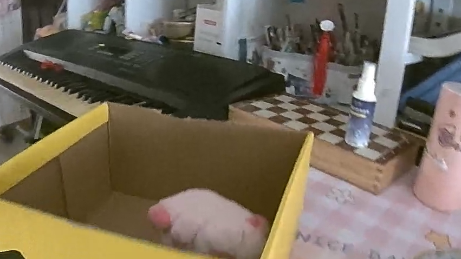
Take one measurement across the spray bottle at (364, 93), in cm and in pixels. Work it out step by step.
Actual size: about 11.9 cm
Edges: (356, 147), (369, 61)
Apparent size = sqrt((369 - 356)^2 + (147 - 61)^2) = 87 px
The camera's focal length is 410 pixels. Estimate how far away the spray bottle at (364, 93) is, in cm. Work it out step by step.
Depth = focal length * actual size / apparent size = 410 * 11.9 / 87 = 56.1 cm
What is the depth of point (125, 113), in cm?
42.9
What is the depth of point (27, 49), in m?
1.066
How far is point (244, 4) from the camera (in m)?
0.870
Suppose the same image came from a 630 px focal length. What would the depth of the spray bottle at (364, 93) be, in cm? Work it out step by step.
Depth = focal length * actual size / apparent size = 630 * 11.9 / 87 = 86.2 cm
